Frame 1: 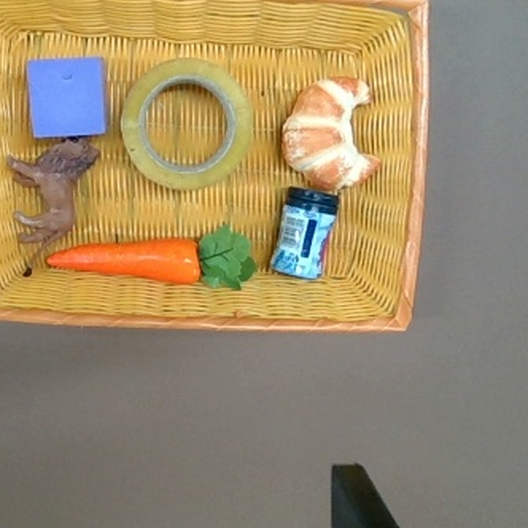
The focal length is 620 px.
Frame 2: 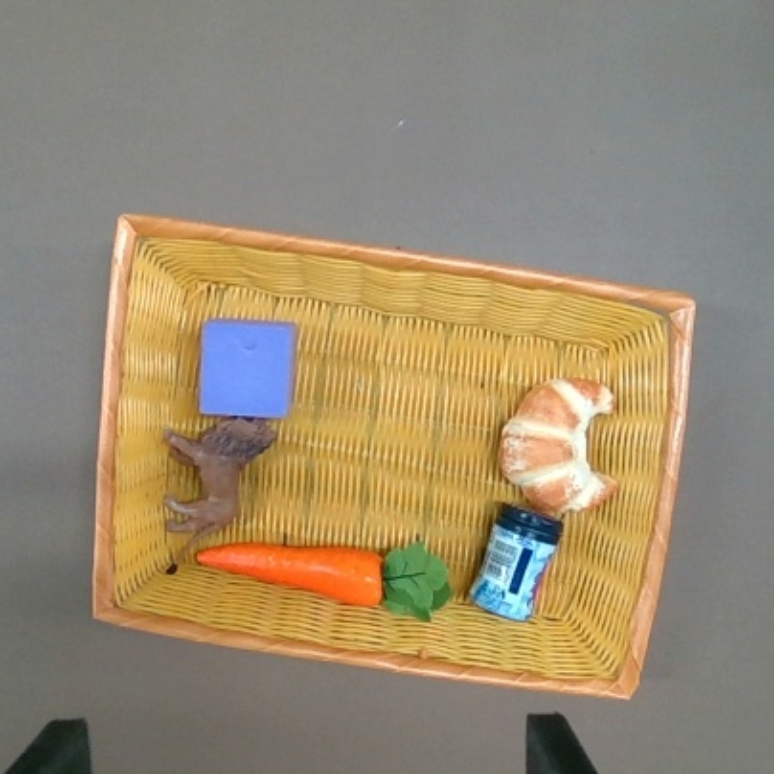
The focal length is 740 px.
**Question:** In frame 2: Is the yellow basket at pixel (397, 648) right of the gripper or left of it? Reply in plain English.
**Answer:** Pretty sure it's right.

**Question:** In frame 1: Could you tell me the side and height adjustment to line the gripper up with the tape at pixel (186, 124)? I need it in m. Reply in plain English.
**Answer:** Needs 0.009 meters right and 0.129 meters up to point at the tape at pixel (186, 124).

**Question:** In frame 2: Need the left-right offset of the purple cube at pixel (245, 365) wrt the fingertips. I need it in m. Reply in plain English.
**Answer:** 0.063 meters left to line up with the purple cube at pixel (245, 365).

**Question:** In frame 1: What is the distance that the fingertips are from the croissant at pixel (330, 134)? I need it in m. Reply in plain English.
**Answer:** Close to 0.415 meters.

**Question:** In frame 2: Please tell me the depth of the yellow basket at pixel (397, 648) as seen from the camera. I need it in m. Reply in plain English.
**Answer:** That's 0.531 meters.

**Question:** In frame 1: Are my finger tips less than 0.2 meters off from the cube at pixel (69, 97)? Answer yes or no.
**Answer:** No

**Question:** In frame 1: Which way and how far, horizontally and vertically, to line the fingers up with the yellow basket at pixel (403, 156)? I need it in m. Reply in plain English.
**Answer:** 0.194 meters right and 0.099 meters up to line up with the yellow basket at pixel (403, 156).

